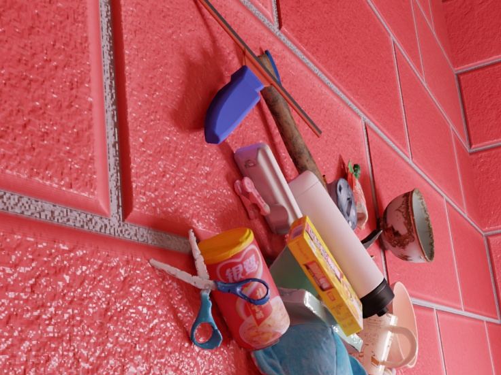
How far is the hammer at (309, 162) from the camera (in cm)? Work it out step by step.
Opposite edges: (257, 56), (373, 242)
Physical span parallel to the image plane ≈ 32.5 cm
Span in pixels = √((373 − 257)² + (242 − 56)²) = 219 px
Focal length ≈ 630 px
Distance from the camera = focal length × physical span / span in pixels = 630 × 32.5 / 219 = 93.5 cm
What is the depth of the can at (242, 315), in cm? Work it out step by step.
Opposite edges: (219, 233), (268, 347)
Physical span parallel to the image plane ≈ 13.5 cm
Span in pixels = √((268 − 219)² + (347 − 233)²) = 124 px
Distance from the camera = focal length × physical span / span in pixels = 630 × 13.5 / 124 = 68.6 cm
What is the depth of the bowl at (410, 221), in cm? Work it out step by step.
Opposite edges: (414, 188), (413, 262)
Physical span parallel to the image plane ≈ 15.6 cm
Span in pixels = √((414 − 413)² + (262 − 188)²) = 74 px
Distance from the camera = focal length × physical span / span in pixels = 630 × 15.6 / 74 = 132.8 cm
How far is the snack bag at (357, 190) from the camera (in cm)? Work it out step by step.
Opposite edges: (351, 161), (362, 228)
Physical span parallel to the image plane ≈ 12.9 cm
Span in pixels = √((362 − 351)² + (228 − 161)²) = 68 px
Distance from the camera = focal length × physical span / span in pixels = 630 × 12.9 / 68 = 119.5 cm
